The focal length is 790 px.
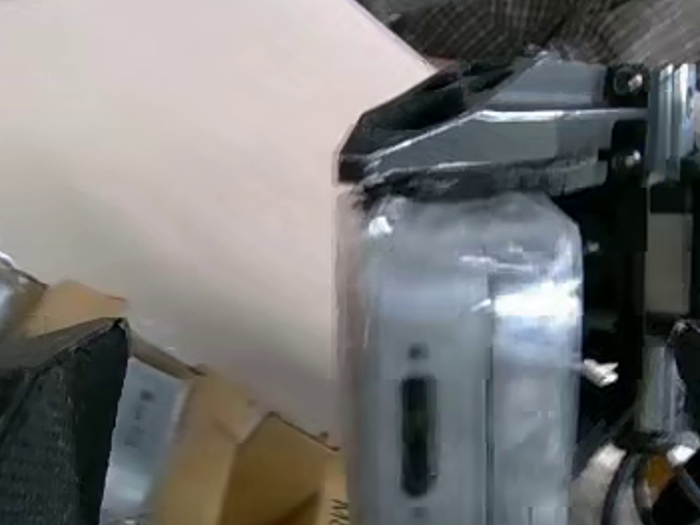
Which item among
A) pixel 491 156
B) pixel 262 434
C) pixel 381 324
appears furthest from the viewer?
pixel 262 434

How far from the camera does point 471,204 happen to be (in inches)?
4.14

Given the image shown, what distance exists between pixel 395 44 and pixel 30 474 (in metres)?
0.785

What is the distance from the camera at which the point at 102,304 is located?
0.207 metres

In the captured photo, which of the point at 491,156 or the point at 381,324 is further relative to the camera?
the point at 491,156

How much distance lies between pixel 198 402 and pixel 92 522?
116 mm

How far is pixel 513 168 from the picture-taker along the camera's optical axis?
0.124 meters

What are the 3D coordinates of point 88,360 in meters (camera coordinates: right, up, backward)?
(-0.029, -0.011, -0.086)

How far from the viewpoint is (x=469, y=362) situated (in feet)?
0.299

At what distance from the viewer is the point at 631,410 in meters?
0.146

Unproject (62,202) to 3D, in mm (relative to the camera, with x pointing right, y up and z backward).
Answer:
(-101, 21, -275)

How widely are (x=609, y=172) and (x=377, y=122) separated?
0.046 m

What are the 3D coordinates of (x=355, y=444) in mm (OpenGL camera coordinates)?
(1, -22, -94)

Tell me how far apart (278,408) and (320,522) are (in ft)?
0.236

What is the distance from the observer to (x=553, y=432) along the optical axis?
0.304 ft

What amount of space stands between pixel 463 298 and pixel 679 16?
893 mm

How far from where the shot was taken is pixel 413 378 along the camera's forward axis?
0.091 m

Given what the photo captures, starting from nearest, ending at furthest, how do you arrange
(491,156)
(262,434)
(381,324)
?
(381,324) < (491,156) < (262,434)

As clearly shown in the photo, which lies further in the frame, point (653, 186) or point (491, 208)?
point (653, 186)

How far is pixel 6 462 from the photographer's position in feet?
0.209

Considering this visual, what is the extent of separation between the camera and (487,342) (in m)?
0.091

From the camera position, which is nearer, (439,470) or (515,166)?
(439,470)

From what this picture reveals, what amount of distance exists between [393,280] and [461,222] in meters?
0.014
